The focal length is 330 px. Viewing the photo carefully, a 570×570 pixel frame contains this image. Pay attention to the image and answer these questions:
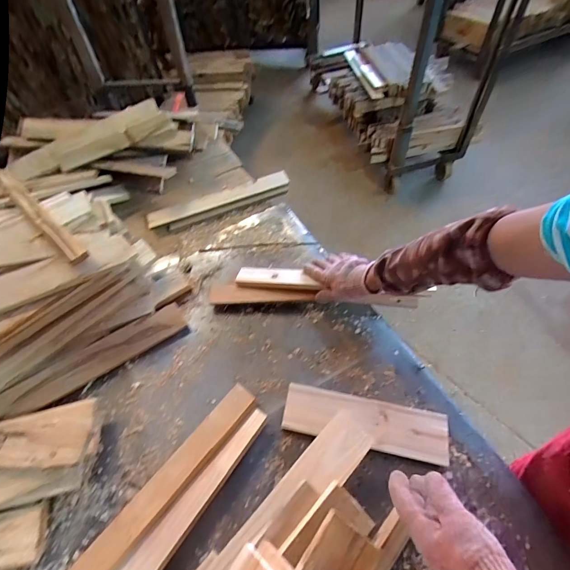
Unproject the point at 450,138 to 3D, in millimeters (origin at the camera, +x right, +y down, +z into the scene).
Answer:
(804, -715, 1593)

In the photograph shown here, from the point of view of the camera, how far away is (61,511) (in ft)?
1.819

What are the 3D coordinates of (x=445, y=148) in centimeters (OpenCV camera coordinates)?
(79.0, -67.5, 161.3)

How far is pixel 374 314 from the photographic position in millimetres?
708

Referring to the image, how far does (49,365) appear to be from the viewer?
68.3 cm

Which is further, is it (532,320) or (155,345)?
(532,320)

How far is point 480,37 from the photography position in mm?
1816

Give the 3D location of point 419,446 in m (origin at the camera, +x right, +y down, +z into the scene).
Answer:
(0.224, 0.269, 0.555)

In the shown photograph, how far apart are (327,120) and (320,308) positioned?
1.815 meters

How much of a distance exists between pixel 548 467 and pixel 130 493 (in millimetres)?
673

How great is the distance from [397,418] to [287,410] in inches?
7.56

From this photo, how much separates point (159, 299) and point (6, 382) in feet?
1.060

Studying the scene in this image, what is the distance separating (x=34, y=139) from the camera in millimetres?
961

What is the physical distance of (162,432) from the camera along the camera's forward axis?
0.612 meters

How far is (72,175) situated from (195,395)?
29.42 inches

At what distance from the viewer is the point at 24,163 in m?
0.973

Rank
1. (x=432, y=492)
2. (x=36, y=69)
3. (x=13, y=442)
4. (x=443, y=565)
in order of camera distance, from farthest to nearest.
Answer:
(x=36, y=69) > (x=13, y=442) > (x=432, y=492) > (x=443, y=565)

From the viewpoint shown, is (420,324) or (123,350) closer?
(123,350)

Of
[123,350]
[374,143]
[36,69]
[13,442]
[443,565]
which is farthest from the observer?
[36,69]

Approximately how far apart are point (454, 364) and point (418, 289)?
98.4 cm

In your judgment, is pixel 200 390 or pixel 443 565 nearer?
pixel 443 565

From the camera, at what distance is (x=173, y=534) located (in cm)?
51.1

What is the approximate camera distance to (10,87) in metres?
1.833
